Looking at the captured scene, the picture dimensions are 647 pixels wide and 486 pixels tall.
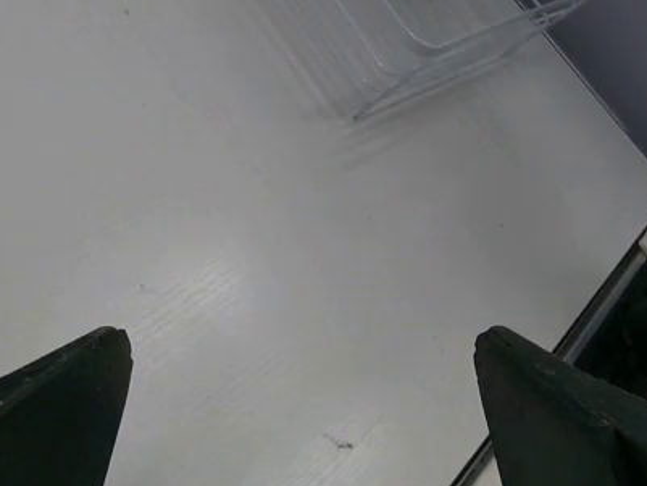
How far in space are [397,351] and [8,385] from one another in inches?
14.22

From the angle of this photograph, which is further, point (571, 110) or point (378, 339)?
point (571, 110)

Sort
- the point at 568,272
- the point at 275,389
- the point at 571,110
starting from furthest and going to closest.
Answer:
the point at 571,110 → the point at 568,272 → the point at 275,389

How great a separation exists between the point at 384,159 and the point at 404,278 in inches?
4.19

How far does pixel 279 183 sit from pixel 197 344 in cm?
14.0

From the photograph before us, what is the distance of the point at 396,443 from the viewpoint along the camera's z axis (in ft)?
1.35

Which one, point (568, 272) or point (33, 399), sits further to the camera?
point (568, 272)

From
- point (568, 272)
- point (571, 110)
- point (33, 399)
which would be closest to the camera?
point (33, 399)

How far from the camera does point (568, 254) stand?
57.9 centimetres

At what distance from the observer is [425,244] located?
0.50 meters

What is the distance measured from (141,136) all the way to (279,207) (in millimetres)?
105

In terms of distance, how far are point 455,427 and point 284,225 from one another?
0.19 metres

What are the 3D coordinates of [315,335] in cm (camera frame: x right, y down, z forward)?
(-0.5, 6.2, 42.0)

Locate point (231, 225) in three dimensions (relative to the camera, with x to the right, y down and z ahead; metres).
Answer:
(-0.062, -0.012, 0.427)

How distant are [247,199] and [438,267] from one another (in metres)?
0.16

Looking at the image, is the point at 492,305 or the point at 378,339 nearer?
the point at 378,339

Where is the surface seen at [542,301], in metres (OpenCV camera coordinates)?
(0.188, 0.050, 0.536)

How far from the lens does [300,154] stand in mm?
482

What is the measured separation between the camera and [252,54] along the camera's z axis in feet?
1.66

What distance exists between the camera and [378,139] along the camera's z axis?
52.8 cm

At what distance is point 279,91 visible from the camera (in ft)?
1.64

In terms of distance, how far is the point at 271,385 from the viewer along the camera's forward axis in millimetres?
390

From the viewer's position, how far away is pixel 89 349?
0.408 ft
